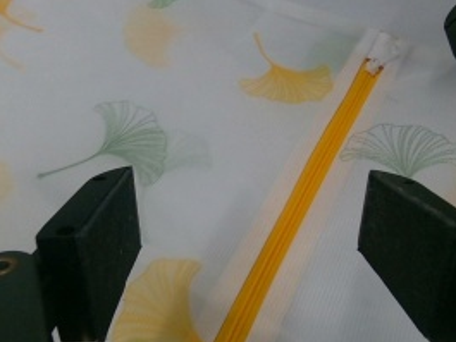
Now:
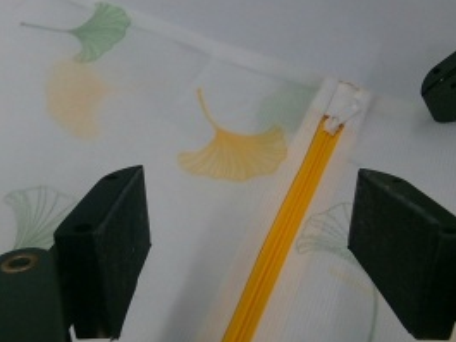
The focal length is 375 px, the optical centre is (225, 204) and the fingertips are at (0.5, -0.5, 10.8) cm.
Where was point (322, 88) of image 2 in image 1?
[364, 36]
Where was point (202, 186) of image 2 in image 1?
[259, 106]
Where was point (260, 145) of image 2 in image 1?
[309, 79]
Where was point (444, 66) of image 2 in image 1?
out of view
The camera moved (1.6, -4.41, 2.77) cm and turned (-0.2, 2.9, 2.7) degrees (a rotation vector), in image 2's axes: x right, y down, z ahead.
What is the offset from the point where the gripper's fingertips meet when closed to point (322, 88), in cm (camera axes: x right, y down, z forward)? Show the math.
Match in image 1: (364, 36)
Lens distortion: small
With the camera's turn undone = (364, 36) rotated by (0.2, -2.9, -2.7) degrees = (335, 31)
Disparity in y = 31 - 88 = -57 px
Pixels from centre = 31 - 204 = -173 px
Depth = (focal length · move down - pixels from centre · move ahead) / disparity = (375 · (-4.41) - (-173) · 2.77) / (-57) = (-1653.75 - (-479.21)) / (-57) = -1174.54 / (-57) = 20.6 cm
Right of the camera = (x - centre x) · depth / focal length = (322 - 225) · 20.6 / 375 = 5.3 cm
Down from the camera = (y - centre y) · depth / focal length = (88 - 204) · 20.6 / 375 = -6.4 cm
Offset = (right, down, depth) - fingertips = (5.3, -6.4, 20.6) - (0.5, -0.5, 10.8) = (4.8, -5.9, 9.8) cm
Between the fingers? no
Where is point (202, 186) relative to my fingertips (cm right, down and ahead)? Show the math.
Match in image 1: (259, 106)
Lens distortion: small
With the camera's turn undone = (259, 106) rotated by (0.2, -2.9, -2.7) degrees = (235, 104)
Disparity in y = 104 - 186 = -82 px
Pixels from centre = 104 - 204 = -100 px
Depth = (focal length · move down - pixels from centre · move ahead) / disparity = (375 · (-4.41) - (-100) · 2.77) / (-82) = (-1653.75 - (-277)) / (-82) = -1376.75 / (-82) = 16.8 cm
Right of the camera = (x - centre x) · depth / focal length = (202 - 225) · 16.8 / 375 = -1.0 cm
Down from the camera = (y - centre y) · depth / focal length = (186 - 204) · 16.8 / 375 = -0.8 cm
Offset = (right, down, depth) - fingertips = (-1.0, -0.8, 16.8) - (0.5, -0.5, 10.8) = (-1.5, -0.3, 6.0) cm
Between the fingers? no
